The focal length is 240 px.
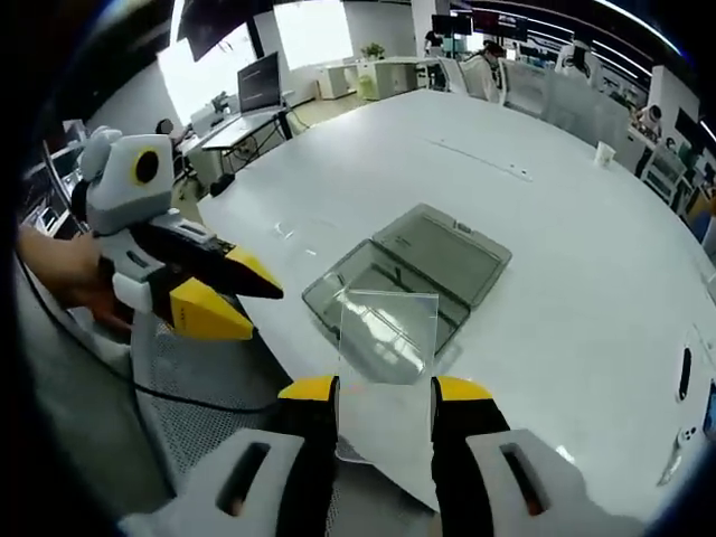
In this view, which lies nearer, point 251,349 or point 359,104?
point 251,349

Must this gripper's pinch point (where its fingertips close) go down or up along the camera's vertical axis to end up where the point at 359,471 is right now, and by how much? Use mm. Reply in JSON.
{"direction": "down", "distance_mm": 163}

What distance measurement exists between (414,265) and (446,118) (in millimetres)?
678

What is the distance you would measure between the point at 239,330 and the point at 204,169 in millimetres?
2522

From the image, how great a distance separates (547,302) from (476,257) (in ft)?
0.412

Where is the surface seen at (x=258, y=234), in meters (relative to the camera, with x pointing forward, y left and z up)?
(0.422, 0.233, 0.078)

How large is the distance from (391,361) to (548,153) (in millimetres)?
748

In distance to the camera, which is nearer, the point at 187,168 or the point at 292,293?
the point at 292,293

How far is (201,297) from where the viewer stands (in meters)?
0.085

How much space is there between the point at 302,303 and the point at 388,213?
20.9 centimetres

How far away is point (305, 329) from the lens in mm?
296

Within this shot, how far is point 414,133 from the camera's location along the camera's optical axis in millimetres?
592

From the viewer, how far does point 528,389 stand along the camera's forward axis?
0.211m

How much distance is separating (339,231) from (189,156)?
2.442 metres

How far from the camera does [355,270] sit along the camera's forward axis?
32.3 centimetres

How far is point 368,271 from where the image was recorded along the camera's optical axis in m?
0.334

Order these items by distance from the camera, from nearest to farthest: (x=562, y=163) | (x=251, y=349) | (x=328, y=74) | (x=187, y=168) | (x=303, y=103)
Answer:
(x=251, y=349)
(x=562, y=163)
(x=187, y=168)
(x=328, y=74)
(x=303, y=103)

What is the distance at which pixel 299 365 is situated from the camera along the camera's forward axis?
269 mm

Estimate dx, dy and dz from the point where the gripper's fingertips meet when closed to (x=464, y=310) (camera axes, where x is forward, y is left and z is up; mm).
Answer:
(114, -84, 16)

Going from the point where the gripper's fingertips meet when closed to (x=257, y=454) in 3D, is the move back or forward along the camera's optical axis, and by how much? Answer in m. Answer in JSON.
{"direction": "back", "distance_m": 0.078}

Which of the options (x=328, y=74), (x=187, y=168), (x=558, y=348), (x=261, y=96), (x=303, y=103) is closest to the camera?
(x=558, y=348)

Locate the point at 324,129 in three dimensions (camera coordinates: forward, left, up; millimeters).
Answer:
(714, 185, 515)

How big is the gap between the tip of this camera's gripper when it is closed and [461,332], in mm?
167

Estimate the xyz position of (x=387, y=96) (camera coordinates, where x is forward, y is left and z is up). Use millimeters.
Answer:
(3302, -185, 3109)

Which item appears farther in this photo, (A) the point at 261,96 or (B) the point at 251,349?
(A) the point at 261,96

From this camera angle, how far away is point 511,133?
22.61 inches

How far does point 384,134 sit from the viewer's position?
1.992 ft
